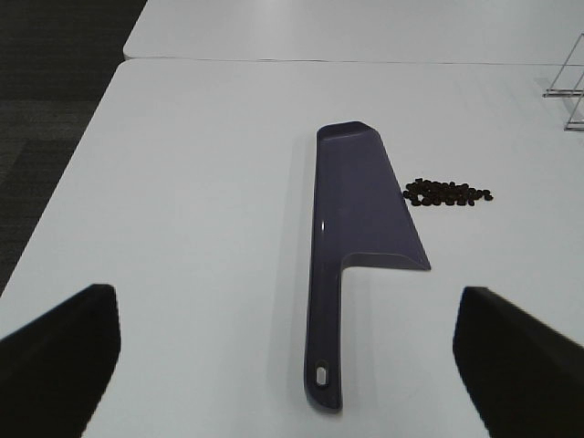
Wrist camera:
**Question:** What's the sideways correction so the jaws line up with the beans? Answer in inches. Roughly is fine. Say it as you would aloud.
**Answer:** Right by seven inches

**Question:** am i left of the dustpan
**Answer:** Yep

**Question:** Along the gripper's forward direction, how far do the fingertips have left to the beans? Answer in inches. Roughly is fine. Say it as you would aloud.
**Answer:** Fifteen inches

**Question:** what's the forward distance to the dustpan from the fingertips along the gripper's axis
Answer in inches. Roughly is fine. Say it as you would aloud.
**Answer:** Thirteen inches

